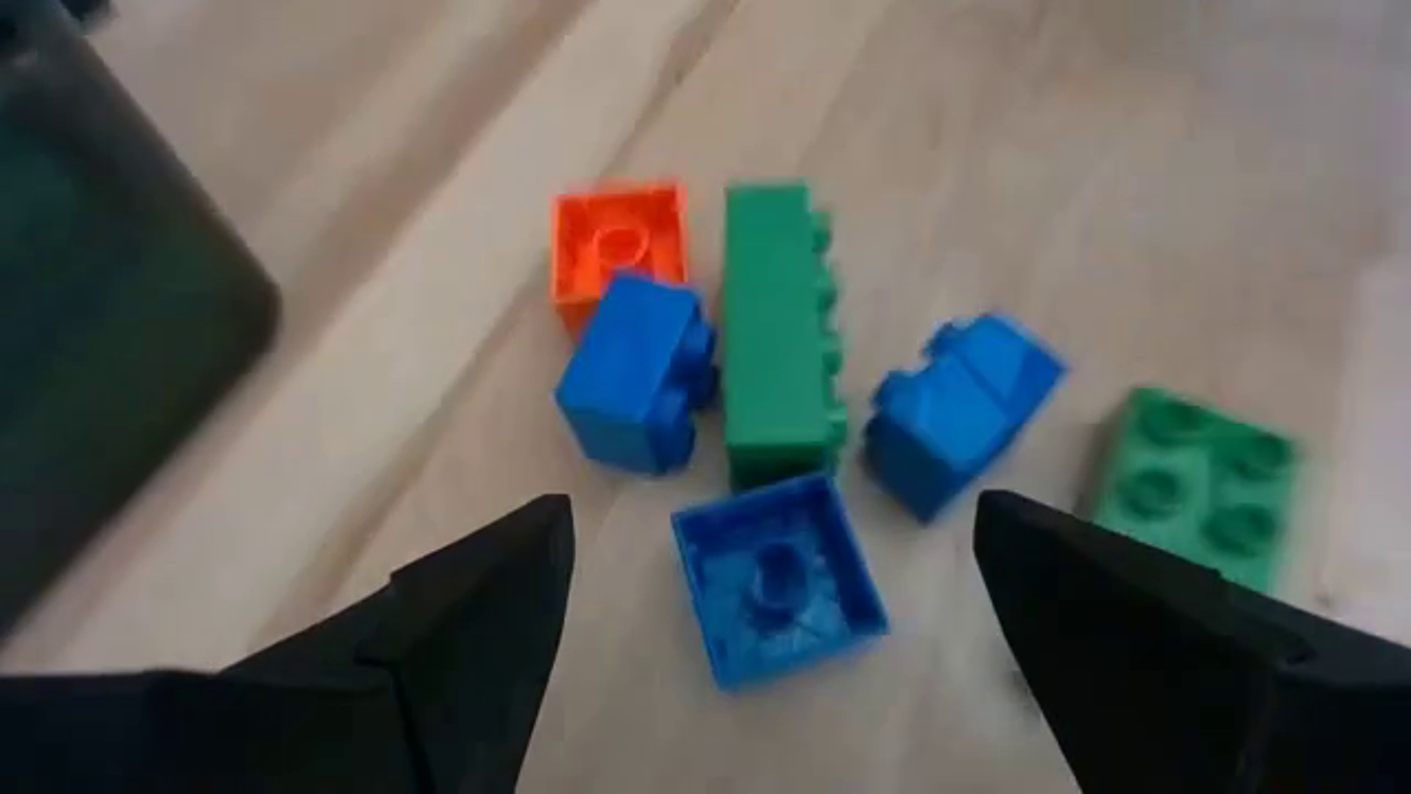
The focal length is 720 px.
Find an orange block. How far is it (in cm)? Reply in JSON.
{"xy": [620, 228], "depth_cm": 16.9}
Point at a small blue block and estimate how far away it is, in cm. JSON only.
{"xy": [957, 406], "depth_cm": 13.3}
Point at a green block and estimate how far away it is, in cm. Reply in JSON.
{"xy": [1193, 495], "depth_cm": 13.2}
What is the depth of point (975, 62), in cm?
21.5
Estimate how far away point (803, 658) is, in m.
0.127
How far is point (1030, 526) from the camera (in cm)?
9.1
